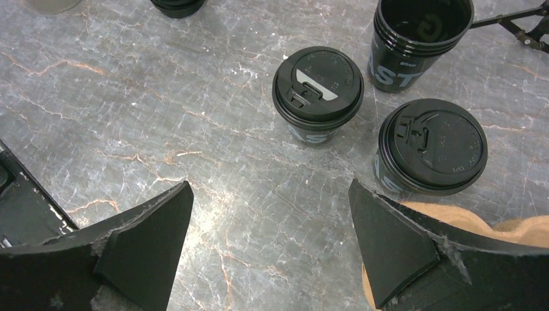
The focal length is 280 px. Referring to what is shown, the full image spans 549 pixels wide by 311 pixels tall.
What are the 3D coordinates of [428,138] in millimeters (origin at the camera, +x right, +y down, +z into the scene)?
(134, -15, 240)

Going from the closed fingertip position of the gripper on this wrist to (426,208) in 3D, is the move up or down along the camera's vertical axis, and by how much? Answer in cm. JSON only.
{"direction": "down", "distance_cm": 2.9}

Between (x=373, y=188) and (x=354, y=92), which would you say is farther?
(x=373, y=188)

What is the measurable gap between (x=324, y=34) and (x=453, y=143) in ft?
0.825

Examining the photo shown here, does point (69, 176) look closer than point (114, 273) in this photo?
No

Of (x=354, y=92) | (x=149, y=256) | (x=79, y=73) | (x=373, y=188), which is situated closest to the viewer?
(x=149, y=256)

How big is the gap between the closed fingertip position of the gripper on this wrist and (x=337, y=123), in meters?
0.138

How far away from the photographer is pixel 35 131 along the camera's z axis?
39.9 cm

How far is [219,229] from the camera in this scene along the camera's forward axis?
13.10 inches

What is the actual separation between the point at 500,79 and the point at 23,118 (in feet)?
2.190

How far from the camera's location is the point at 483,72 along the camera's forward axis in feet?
1.203

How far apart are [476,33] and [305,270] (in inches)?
15.56

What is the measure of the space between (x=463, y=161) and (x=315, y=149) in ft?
0.531

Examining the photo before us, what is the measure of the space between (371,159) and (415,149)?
4.14 inches

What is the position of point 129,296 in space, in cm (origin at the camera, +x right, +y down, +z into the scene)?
(-4.4, 4.2, 8.4)

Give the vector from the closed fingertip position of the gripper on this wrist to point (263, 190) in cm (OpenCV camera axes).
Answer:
(-1.1, 2.5, 19.3)

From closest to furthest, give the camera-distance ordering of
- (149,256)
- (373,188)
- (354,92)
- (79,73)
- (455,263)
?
(455,263), (149,256), (354,92), (373,188), (79,73)

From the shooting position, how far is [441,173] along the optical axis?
230 mm

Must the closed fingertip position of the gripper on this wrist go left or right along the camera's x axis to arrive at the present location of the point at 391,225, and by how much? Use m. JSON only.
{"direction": "right", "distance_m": 0.043}

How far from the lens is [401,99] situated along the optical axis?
0.365 m

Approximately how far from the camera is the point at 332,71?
270 millimetres

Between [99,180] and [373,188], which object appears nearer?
[373,188]

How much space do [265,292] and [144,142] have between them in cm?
24.7

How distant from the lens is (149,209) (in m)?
0.102

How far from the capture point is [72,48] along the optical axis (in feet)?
1.449

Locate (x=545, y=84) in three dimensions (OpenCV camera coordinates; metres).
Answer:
(0.347, -0.092, 0.354)

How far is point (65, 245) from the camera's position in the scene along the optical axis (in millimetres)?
69
